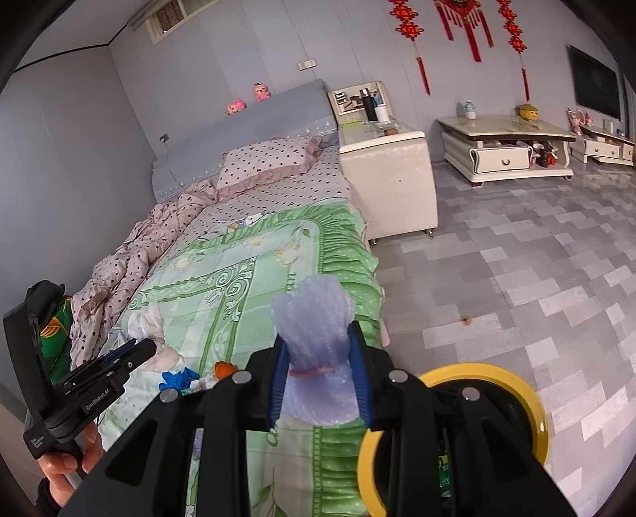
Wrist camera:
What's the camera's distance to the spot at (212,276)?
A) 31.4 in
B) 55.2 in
A
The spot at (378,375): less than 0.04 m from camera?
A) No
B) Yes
A
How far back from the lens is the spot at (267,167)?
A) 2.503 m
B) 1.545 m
B
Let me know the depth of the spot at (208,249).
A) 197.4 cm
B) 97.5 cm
B
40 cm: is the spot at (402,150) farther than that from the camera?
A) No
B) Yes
B
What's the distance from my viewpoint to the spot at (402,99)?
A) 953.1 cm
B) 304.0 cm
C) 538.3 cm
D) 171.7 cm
D
